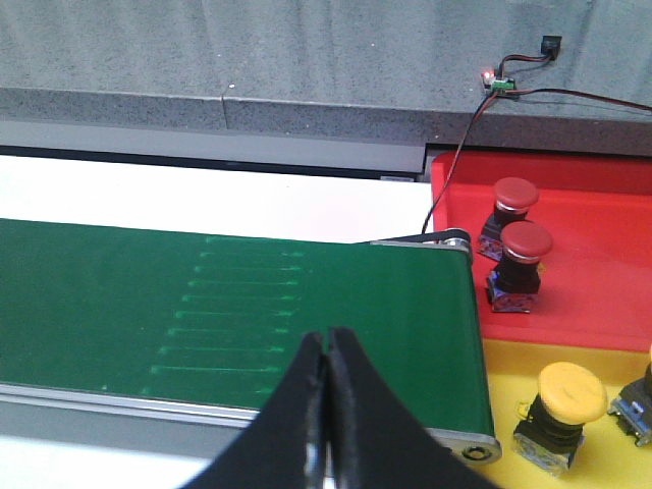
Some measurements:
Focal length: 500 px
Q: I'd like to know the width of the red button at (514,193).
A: approx. 3.6 cm
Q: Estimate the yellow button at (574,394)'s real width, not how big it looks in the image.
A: approx. 3.7 cm
